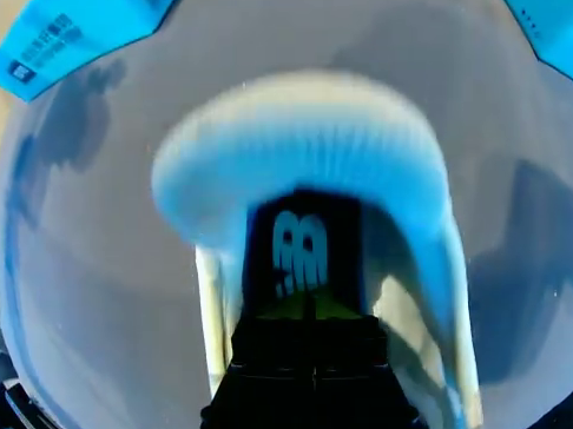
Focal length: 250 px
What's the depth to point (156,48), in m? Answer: I'd estimate 0.172 metres.
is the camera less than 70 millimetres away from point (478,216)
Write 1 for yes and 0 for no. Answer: 0
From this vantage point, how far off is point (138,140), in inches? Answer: 6.4 inches.
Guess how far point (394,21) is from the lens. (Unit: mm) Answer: 142 millimetres or so.
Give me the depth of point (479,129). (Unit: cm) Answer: 12.7 centimetres or so.
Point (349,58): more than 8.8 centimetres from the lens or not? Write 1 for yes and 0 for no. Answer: 1
